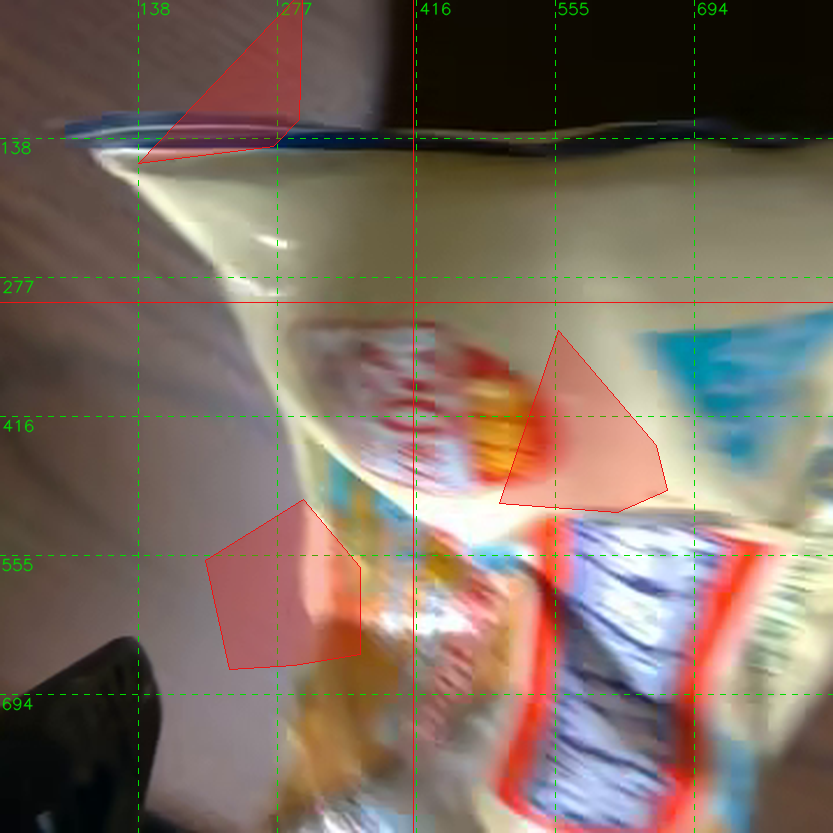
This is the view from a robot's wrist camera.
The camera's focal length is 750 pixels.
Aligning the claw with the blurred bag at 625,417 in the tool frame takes 2.1cm to the right and 1.7cm up.
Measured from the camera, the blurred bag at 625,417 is 12.8cm away.
